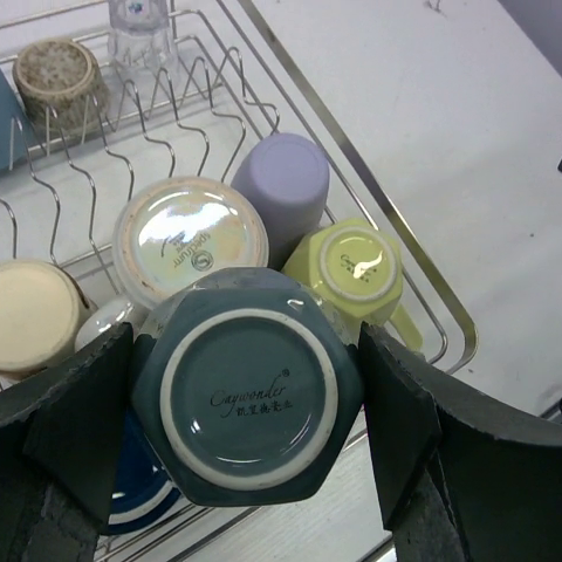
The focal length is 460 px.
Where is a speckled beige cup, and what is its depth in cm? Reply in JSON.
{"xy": [56, 70], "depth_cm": 36.2}
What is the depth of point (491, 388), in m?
0.413
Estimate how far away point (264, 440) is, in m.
0.118
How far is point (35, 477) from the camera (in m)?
0.080
